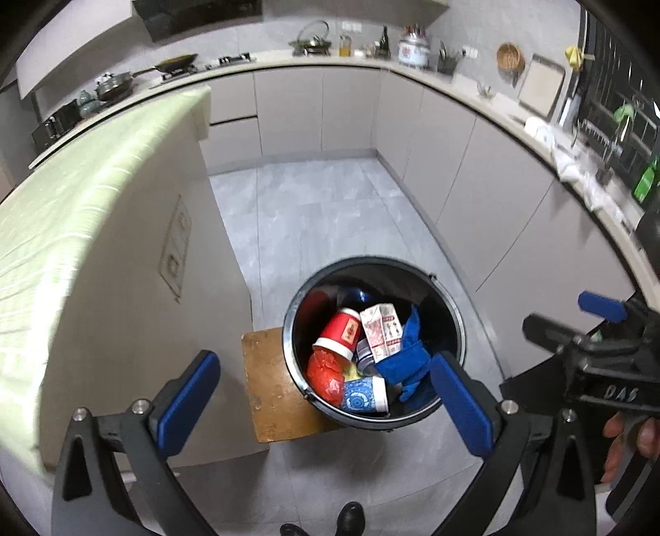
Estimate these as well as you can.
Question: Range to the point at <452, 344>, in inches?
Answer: Maybe 11.7 inches.

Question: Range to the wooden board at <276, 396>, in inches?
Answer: Maybe 18.2 inches.

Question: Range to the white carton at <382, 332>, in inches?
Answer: Maybe 14.5 inches.

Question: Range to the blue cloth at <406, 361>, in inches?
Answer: Maybe 13.0 inches.

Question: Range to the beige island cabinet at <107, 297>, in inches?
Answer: Maybe 6.1 inches.

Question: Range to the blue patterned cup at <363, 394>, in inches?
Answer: Maybe 13.5 inches.

